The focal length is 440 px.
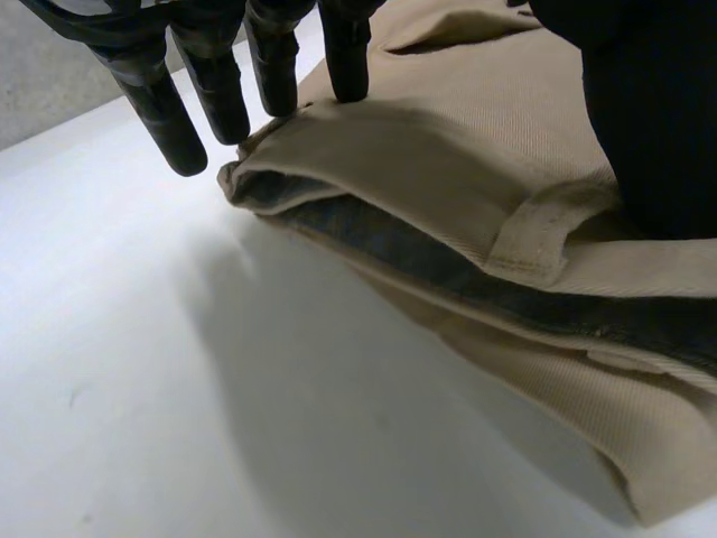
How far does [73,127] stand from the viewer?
0.509 metres

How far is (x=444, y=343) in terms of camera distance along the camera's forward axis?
0.821 ft

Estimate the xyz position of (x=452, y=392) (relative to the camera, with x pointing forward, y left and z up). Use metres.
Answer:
(0.232, -0.049, -0.063)

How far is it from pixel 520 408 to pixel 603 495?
0.050m

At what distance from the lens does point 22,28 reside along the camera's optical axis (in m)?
0.481

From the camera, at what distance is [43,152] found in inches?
18.78

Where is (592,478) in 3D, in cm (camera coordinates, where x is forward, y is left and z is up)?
(19.7, -10.5, -9.3)

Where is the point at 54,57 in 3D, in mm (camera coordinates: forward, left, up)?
(506, 354, 250)

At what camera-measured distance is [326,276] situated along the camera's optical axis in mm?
294

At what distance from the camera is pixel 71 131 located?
50.2 cm

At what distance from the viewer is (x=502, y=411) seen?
22.2 centimetres

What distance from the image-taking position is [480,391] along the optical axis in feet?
0.756

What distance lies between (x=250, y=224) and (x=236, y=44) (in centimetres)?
38.6

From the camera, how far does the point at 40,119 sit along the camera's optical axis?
523 mm
